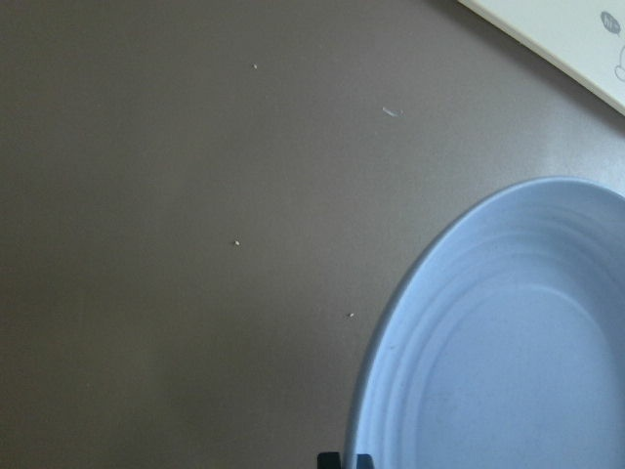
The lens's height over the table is 22.6 cm.
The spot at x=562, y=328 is 8.5 cm above the table.
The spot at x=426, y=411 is 8.0 cm above the table.
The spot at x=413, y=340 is 8.4 cm above the table.
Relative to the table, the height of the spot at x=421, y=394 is 8.0 cm.
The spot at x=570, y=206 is 10.0 cm above the table.
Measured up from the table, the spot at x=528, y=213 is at 9.6 cm.
